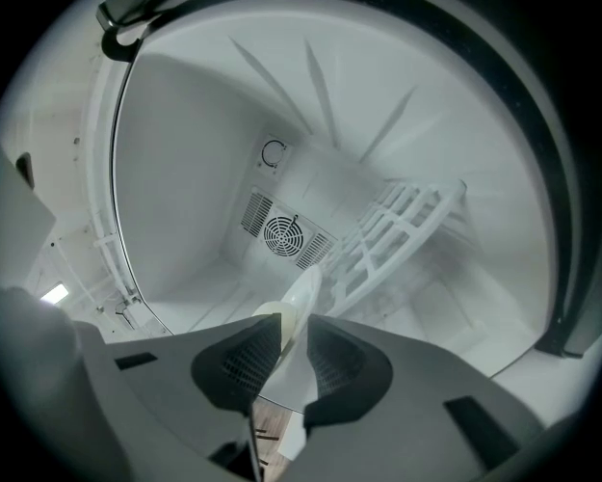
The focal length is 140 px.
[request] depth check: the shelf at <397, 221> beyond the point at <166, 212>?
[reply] no
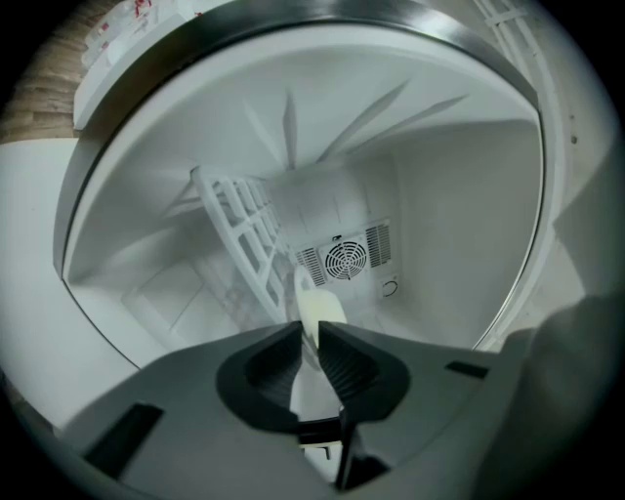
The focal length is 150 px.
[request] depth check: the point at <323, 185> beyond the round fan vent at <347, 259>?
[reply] no
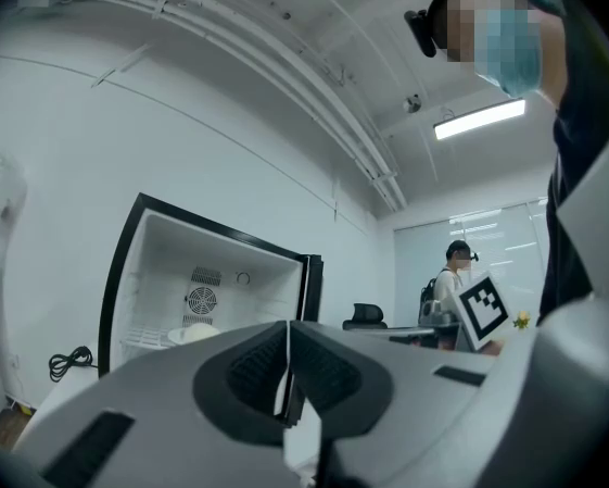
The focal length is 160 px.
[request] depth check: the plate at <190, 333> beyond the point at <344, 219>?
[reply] no
